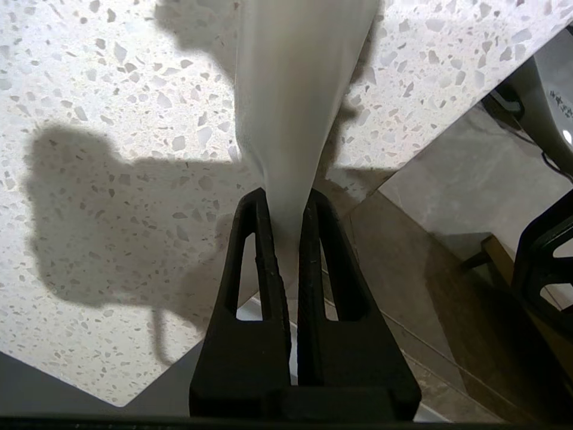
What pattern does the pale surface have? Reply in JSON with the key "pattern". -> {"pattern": "speckled"}
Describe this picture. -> A black gripper holds a translucent whitish item near the edge of a pale surface with grey flecks, with a tiled floor visible below.
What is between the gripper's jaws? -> A translucent whitish item is between the gripper's jaws.
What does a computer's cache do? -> A cache keeps frequently used data close at hand so the computer can get to it faster.
Can you tell if the surface at (557, 289) is more than 4 in away from the camera? -> Yes.
